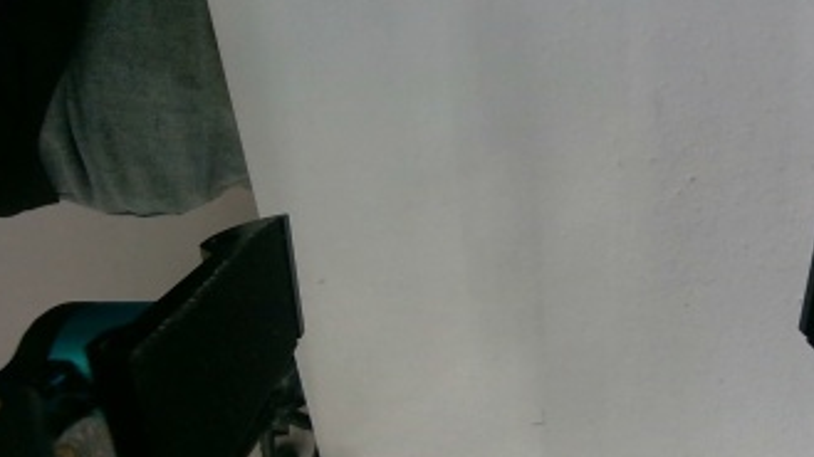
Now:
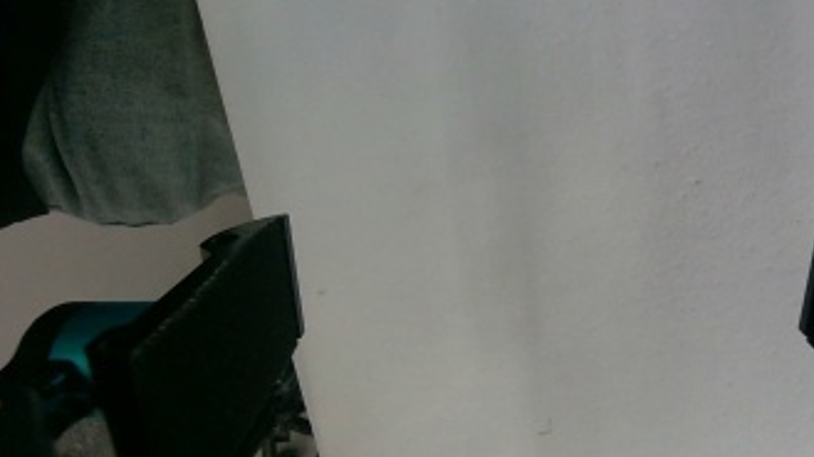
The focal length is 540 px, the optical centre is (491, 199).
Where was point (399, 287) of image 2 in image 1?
[400, 276]
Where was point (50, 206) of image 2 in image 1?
[62, 194]
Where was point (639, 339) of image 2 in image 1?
[633, 332]
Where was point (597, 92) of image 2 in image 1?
[596, 89]
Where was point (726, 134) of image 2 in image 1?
[721, 132]
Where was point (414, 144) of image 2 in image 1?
[417, 136]
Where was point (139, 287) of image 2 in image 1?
[143, 282]
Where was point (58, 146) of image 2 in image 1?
[73, 134]
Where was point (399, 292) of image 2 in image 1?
[400, 281]
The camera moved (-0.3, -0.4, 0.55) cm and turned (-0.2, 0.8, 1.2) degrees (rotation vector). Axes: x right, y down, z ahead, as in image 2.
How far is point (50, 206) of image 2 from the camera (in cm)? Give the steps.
Match in image 1: (62, 194)
Lens distortion: small
Corrected for the turn = (62, 194) rotated by (0.2, -0.8, -1.2) degrees = (50, 201)
Parallax in y = 201 - 206 = -5 px, too small to triangulate
Depth by eye ≈ 35.1 cm
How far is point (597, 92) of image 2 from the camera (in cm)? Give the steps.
Match in image 1: (596, 89)
Lens distortion: small
Corrected for the turn = (596, 89) rotated by (0.2, -0.8, -1.2) degrees = (586, 85)
Parallax in x = 586 - 597 = -11 px
Pixels from centre = 586 - 491 = 95 px
Depth = (focal length × move right - pixels from centre × move ahead) / parallax = (540 × (-0.3) - 95 × 0.55) / (-11) = (-162 - 52.25) / (-11) = -214.25 / (-11) = 19.5 cm
